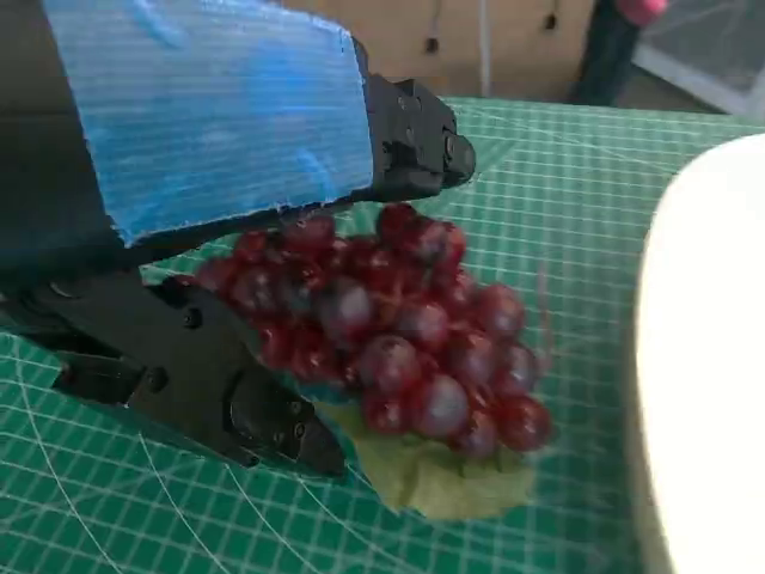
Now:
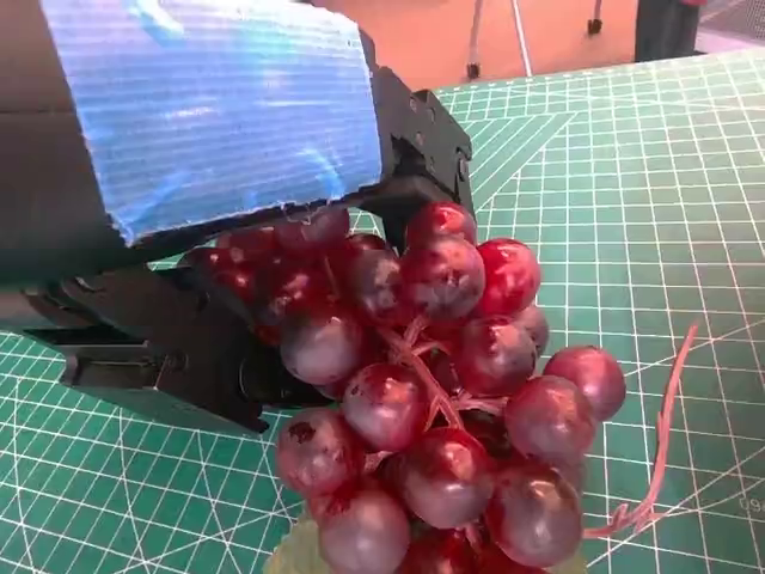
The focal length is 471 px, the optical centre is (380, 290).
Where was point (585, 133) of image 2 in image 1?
[525, 161]
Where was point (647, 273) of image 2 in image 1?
[557, 285]
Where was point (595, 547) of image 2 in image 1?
hidden
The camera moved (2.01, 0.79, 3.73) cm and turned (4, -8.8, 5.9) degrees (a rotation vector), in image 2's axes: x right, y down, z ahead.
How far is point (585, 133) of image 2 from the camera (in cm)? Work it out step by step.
Same point in image 1: (525, 161)
Lens distortion: small
With the camera's turn undone = (525, 161) rotated by (-4, 8.8, -5.9) degrees = (592, 171)
Disparity in y = 171 - 133 = 38 px
Pixels from centre = 171 - 290 = -119 px
Depth = (focal length * move down - pixels from centre * move ahead) / disparity = (471 * 0.79 - (-119) * 3.73) / 38 = (372.09 - (-443.87)) / 38 = 815.96 / 38 = 21.5 cm
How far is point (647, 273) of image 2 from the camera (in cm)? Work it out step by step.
Same point in image 1: (557, 285)
Lens distortion: small
With the camera's turn undone = (557, 285) rotated by (-4, 8.8, -5.9) degrees = (645, 295)
Disparity in y = 295 - 273 = 22 px
Pixels from centre = 295 - 290 = 5 px
Depth = (focal length * move down - pixels from centre * move ahead) / disparity = (471 * 0.79 - 5 * 3.73) / 22 = (372.09 - 18.65) / 22 = 353.44 / 22 = 16.1 cm
